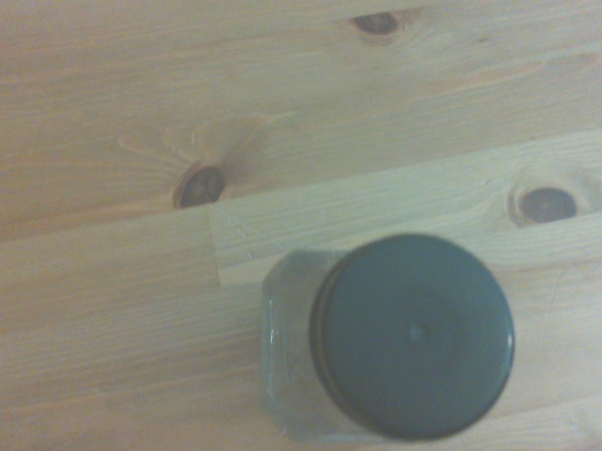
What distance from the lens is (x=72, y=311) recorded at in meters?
0.303

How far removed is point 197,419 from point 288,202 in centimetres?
12.5

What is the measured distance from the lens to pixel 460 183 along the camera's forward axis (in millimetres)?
323

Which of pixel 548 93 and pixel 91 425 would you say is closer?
pixel 91 425

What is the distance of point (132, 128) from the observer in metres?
0.323

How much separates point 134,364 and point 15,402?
62 mm

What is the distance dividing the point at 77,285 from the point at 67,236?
28 mm

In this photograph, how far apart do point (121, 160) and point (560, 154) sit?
249 mm

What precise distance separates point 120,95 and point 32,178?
0.067 metres

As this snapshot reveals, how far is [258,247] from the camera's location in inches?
12.31

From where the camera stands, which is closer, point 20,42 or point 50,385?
point 50,385

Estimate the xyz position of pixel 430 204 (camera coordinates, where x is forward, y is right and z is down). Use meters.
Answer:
(0.320, 0.074, -0.016)

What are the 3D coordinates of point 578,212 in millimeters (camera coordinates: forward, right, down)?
(323, 158, -11)

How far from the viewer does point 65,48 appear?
13.01 inches

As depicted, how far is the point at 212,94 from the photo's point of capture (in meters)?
0.328

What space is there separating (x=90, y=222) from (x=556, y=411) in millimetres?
268

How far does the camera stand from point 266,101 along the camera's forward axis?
32.9cm

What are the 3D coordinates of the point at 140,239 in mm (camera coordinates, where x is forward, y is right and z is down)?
(312, -86, 4)

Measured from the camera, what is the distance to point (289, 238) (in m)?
0.314

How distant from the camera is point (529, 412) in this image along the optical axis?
0.301m

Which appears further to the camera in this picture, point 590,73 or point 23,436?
point 590,73
